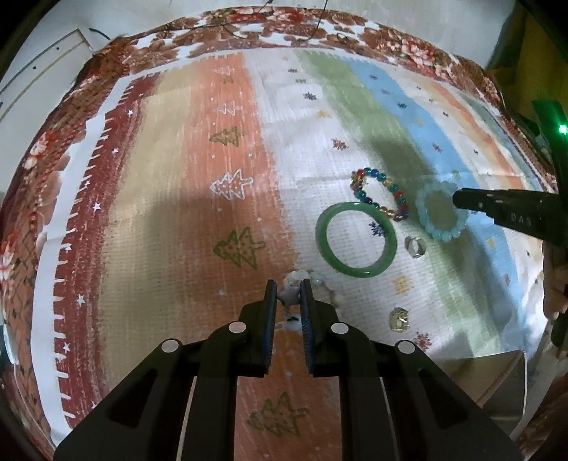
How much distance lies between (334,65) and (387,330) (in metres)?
0.499

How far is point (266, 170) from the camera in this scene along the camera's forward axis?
21.5 centimetres

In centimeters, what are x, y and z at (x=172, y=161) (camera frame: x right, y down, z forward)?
(-12.9, -8.2, 21.1)

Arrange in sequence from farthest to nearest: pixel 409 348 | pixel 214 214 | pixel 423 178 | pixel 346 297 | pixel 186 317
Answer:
1. pixel 423 178
2. pixel 214 214
3. pixel 346 297
4. pixel 186 317
5. pixel 409 348

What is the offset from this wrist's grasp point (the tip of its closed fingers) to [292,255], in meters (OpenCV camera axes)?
(0.004, -0.017, 0.048)

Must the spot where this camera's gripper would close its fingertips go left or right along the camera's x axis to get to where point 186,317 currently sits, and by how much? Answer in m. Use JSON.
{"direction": "left", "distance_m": 0.077}

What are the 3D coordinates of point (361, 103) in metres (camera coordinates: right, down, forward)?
(0.124, -0.219, 0.303)

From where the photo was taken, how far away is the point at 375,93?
329 millimetres

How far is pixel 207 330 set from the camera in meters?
0.142

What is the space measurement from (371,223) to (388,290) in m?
0.067

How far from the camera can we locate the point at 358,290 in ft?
0.556

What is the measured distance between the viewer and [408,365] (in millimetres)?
53

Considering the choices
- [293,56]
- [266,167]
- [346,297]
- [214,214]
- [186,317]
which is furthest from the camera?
[293,56]

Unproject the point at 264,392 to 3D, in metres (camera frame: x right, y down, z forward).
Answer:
(-0.016, 0.111, 0.124)

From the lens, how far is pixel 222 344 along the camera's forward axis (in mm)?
67

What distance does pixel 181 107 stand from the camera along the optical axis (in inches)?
10.10

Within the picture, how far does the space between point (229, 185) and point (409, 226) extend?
18.8 centimetres

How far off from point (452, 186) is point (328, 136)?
0.193 meters

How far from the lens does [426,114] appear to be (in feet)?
1.076

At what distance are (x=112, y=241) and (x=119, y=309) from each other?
0.070 metres

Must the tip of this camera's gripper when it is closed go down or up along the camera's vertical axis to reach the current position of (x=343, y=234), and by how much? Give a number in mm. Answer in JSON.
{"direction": "up", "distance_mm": 35}

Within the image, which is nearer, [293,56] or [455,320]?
[455,320]

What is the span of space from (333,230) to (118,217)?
216mm

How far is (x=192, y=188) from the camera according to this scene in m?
0.197

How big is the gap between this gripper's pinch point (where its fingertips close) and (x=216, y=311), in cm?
6.1

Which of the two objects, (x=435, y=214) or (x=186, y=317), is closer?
(x=186, y=317)

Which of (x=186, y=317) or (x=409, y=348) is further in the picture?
(x=186, y=317)
